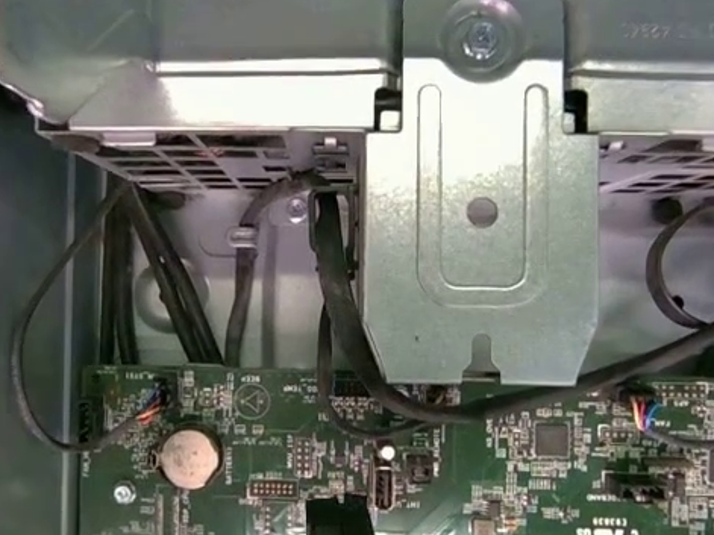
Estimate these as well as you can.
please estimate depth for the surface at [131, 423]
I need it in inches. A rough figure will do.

The surface at [131, 423] sits about 7 inches away.

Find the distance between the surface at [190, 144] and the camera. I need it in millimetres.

Around 144 millimetres.

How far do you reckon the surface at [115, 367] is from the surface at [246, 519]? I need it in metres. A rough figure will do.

Looks like 0.07 metres.

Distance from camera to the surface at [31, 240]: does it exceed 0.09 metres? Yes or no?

yes

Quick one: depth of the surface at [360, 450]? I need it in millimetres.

Approximately 206 millimetres.

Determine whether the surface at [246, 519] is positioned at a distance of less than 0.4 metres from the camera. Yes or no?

yes

